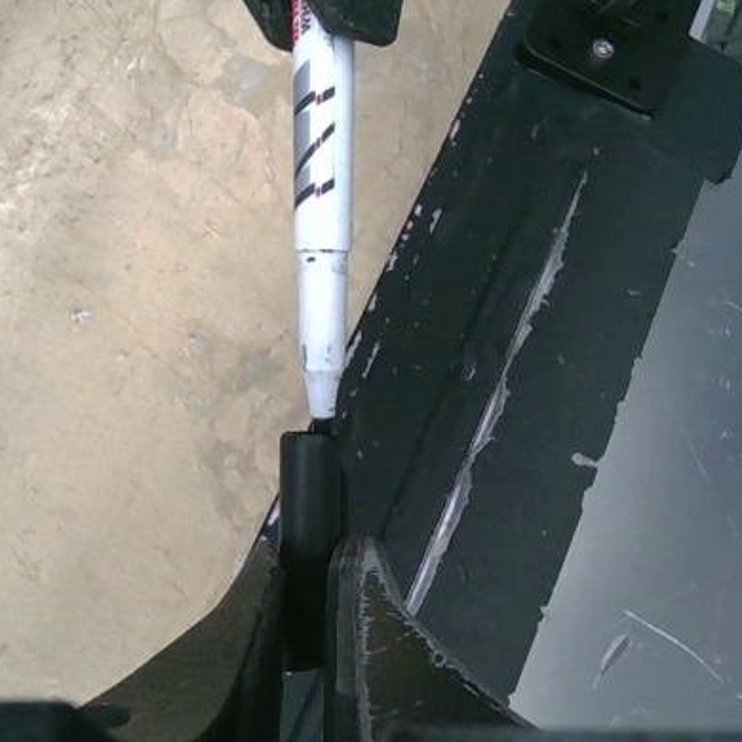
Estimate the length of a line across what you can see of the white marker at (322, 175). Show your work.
Physical span ≈ 6.4 cm
Endpoints: (322, 27), (322, 419)
Span in pixels = 419 - 27 = 392 px
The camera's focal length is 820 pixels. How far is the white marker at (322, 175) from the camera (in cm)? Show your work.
Depth = focal length · physical span / span in pixels = 820 · 6.4 / 392 = 13.4 cm
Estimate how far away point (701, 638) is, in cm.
32.0
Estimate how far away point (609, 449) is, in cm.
33.0
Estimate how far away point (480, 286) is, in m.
0.339
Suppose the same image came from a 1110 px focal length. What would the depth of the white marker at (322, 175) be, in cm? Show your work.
Depth = focal length · physical span / span in pixels = 1110 · 6.4 / 392 = 18.1 cm
